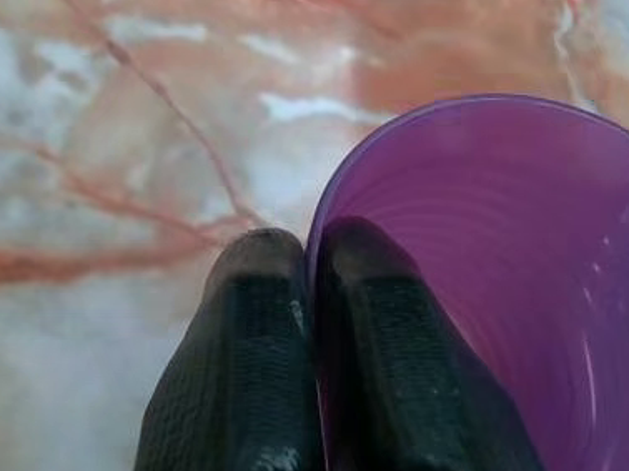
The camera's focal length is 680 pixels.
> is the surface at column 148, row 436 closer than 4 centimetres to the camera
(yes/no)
no
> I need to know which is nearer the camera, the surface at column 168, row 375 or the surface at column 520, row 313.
surface at column 168, row 375
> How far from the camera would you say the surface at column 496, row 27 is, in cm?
28.5
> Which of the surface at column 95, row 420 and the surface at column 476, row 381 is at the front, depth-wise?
surface at column 476, row 381
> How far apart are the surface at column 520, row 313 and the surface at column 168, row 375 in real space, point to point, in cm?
9.3
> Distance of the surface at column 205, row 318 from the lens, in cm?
7.0
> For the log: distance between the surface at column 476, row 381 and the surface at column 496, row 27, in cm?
25.0
